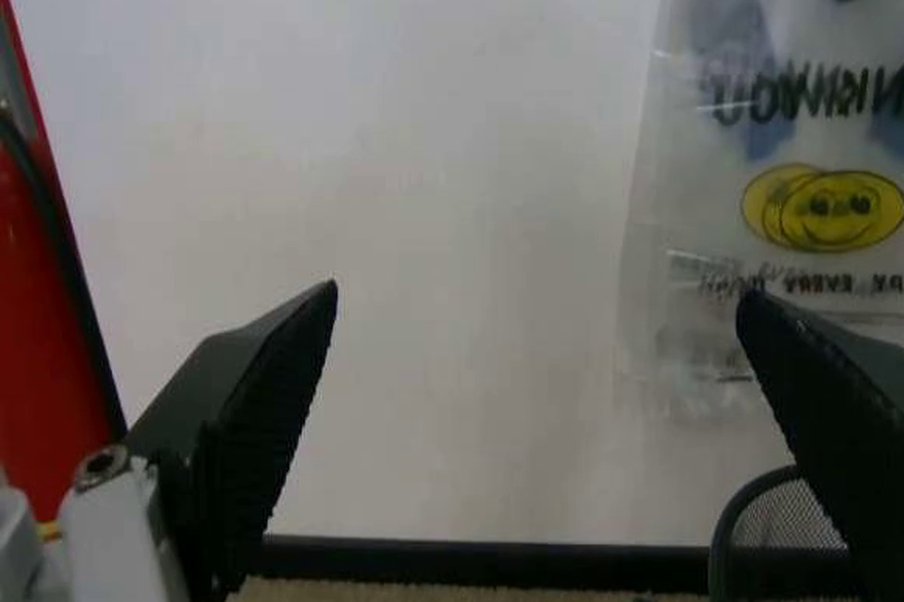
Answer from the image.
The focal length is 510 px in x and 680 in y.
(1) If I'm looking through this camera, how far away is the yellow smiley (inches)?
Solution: 19.2
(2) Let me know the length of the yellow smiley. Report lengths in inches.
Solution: 6.0
